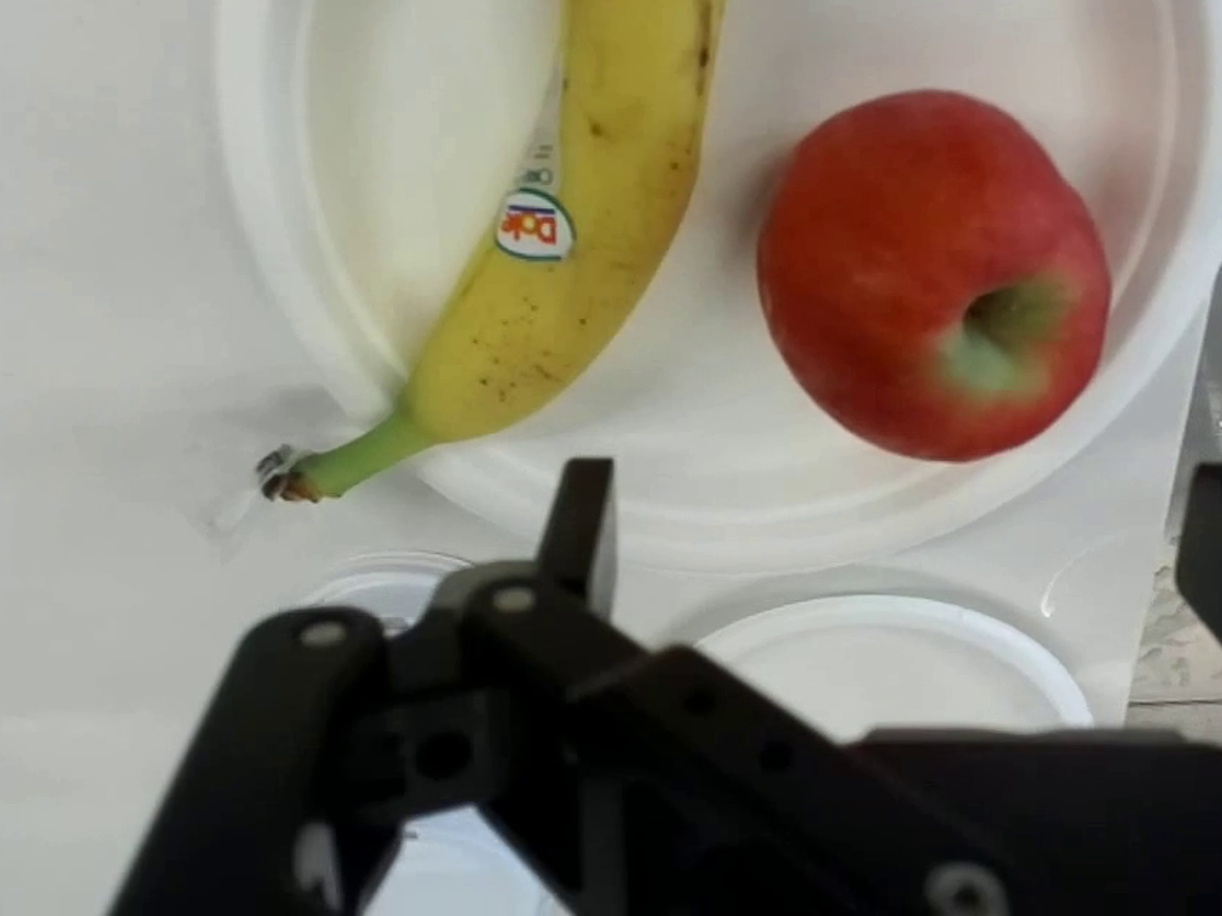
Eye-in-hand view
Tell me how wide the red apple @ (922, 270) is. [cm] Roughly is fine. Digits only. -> 6
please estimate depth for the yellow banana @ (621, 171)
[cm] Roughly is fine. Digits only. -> 21
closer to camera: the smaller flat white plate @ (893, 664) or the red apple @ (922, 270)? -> red apple
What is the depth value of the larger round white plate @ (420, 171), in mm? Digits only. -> 242
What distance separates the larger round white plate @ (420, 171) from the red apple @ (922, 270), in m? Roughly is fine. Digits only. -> 0.12
